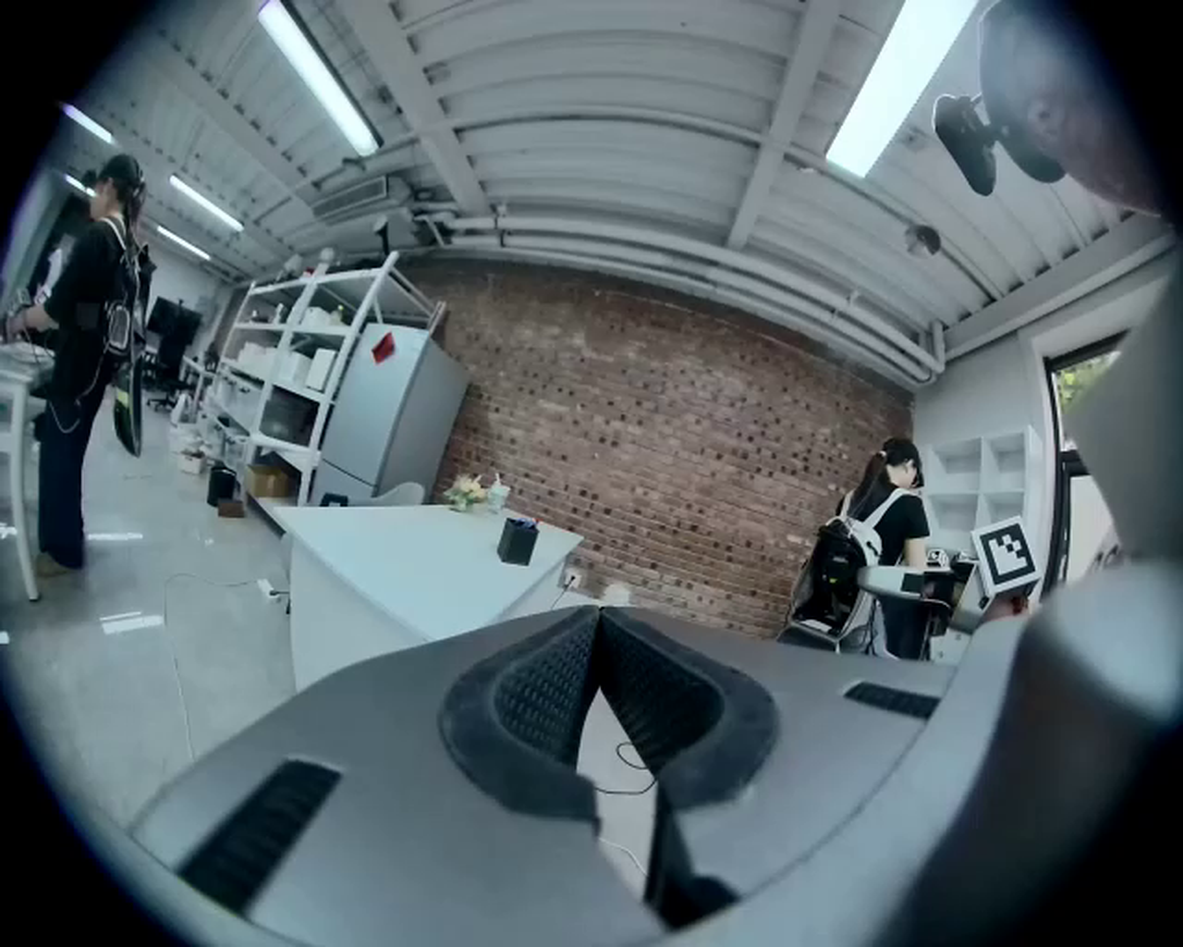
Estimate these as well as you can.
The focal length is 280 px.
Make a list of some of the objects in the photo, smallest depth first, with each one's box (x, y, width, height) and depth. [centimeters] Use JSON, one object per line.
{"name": "black pen holder", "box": [497, 518, 41, 48], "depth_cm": 80.2}
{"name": "white chair", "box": [351, 481, 74, 26], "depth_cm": 111.7}
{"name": "flower bouquet", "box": [444, 475, 42, 37], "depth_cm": 116.0}
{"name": "gray refrigerator", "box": [311, 324, 157, 181], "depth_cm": 122.6}
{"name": "white bottle", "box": [486, 474, 24, 40], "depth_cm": 136.8}

